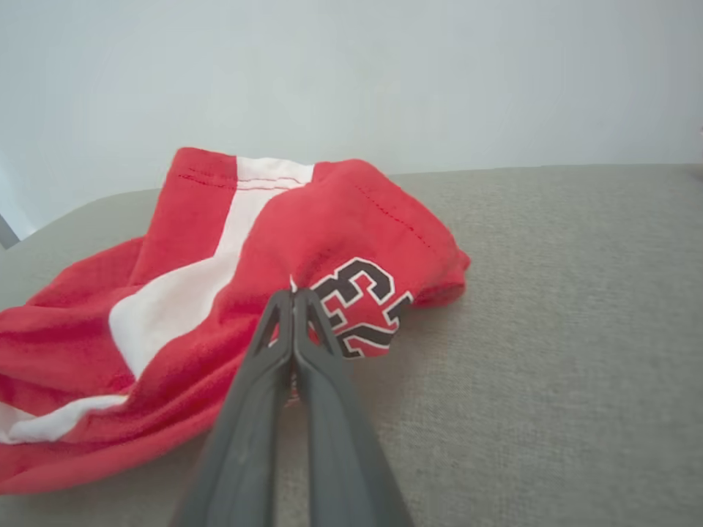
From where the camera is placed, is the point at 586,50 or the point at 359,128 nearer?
the point at 586,50

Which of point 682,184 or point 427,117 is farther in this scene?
point 427,117

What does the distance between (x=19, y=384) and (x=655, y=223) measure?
0.398 metres

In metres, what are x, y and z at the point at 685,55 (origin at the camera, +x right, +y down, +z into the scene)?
(0.370, -0.231, 0.442)

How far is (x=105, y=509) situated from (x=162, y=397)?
0.066 metres

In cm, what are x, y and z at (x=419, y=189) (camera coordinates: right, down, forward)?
(6.4, -7.1, 36.5)

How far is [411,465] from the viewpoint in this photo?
0.145 meters

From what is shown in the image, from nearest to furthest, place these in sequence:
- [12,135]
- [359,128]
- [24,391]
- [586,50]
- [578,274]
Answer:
[24,391] → [578,274] → [586,50] → [359,128] → [12,135]

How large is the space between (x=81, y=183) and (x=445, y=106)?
2.603 ft

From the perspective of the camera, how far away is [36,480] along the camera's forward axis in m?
0.133

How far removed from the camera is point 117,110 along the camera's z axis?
0.657 meters

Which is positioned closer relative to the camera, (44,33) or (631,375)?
(631,375)

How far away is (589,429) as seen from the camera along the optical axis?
149 mm

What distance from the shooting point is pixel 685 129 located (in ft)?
1.558

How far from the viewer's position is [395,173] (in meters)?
0.591

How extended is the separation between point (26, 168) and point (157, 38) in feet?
1.779

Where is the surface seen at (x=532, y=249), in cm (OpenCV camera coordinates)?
(11.6, -0.8, 24.8)

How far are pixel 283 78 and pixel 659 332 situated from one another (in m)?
0.555

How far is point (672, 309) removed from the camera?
19.2 cm

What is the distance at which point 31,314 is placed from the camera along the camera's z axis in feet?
0.595

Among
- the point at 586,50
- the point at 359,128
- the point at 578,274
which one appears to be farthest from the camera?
the point at 359,128

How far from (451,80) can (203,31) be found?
382 mm

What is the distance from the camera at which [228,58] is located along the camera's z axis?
22.27 inches
